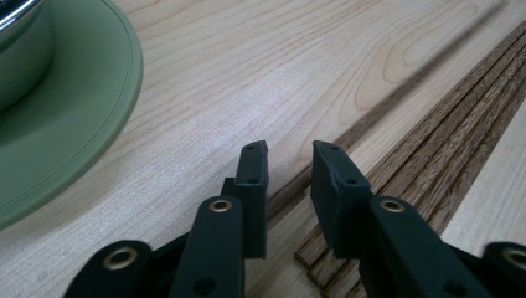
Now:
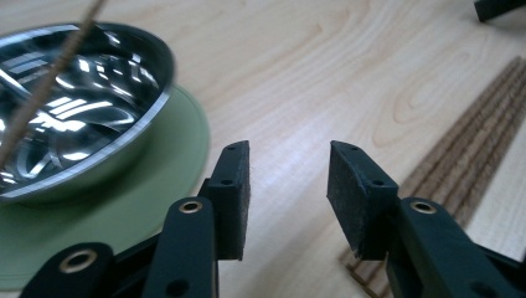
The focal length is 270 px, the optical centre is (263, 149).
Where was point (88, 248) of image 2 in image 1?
on the gripper
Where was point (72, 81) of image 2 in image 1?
out of view
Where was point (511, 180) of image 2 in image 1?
[505, 164]
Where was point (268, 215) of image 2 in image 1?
[209, 188]
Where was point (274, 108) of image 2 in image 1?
[236, 45]
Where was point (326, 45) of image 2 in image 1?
out of view
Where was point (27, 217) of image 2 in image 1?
out of view
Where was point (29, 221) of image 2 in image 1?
out of view
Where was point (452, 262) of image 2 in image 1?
on the gripper
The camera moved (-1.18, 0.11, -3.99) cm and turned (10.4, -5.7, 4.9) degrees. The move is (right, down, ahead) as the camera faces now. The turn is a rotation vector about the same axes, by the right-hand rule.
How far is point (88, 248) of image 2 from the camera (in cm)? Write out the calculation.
Match in image 1: it moves with the camera, so can't triangulate
Depth ≈ 5.8 cm
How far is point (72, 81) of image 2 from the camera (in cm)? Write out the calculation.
Match in image 1: out of view, so can't triangulate
Depth ≈ 17.6 cm
